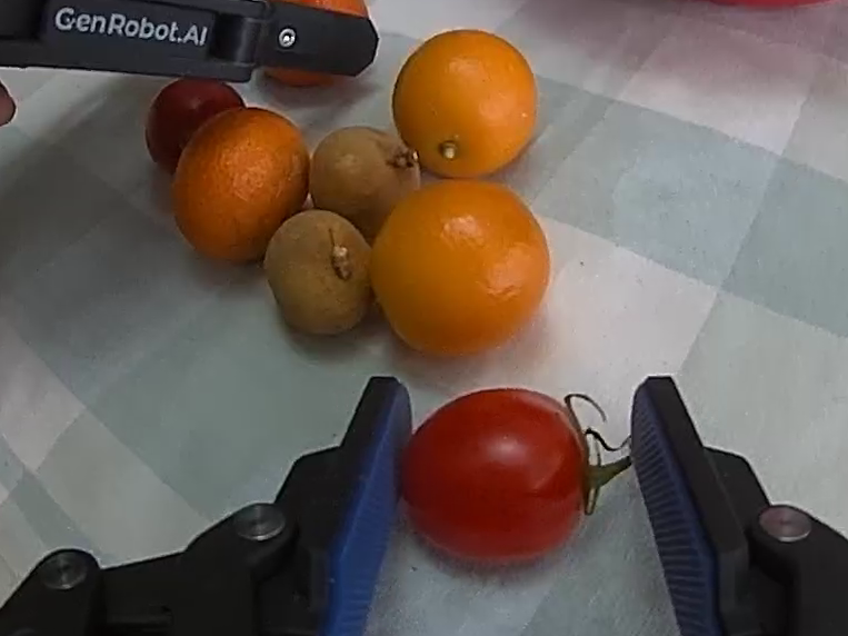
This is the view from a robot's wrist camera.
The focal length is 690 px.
line length the orange fruit at [462, 266] to the brown fruit at [363, 170]: 0.041 m
distance from camera to the orange fruit at [462, 266]: 0.130 m
viewer distance to the big orange at [240, 170]: 0.147 m
